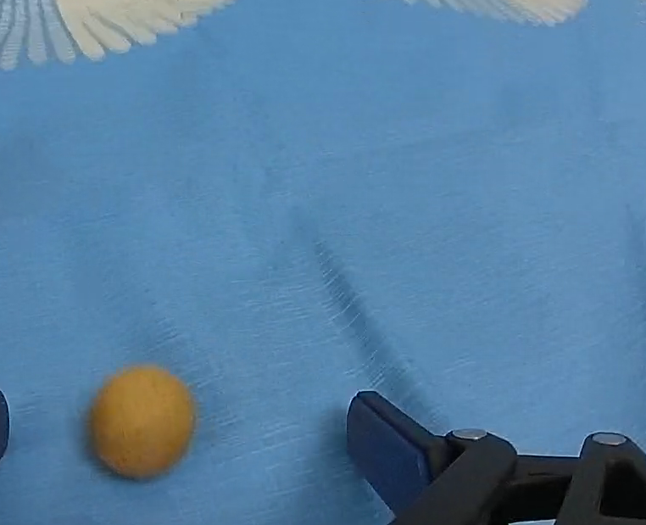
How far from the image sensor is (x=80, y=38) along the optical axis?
0.980 feet

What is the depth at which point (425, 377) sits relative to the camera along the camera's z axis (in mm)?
170

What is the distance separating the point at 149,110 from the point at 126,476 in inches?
6.42

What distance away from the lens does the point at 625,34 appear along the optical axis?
40.7cm

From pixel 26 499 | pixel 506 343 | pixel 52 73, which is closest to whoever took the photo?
pixel 26 499

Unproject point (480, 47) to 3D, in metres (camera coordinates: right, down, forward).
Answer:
(0.094, -0.120, 0.342)

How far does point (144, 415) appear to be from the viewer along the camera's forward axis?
13.4cm

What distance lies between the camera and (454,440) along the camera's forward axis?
0.103 meters

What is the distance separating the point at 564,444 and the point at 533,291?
0.058 meters

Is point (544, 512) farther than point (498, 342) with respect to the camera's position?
No

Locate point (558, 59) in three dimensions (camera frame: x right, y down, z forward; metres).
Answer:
(0.146, -0.118, 0.349)

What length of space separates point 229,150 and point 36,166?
0.073 metres

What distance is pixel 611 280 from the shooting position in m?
0.213

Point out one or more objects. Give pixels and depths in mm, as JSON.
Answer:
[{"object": "round yellow fruit", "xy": [142, 421], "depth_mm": 133}]

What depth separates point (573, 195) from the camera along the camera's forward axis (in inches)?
9.70

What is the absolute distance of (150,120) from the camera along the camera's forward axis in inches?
9.70

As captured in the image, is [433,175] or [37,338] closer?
[37,338]
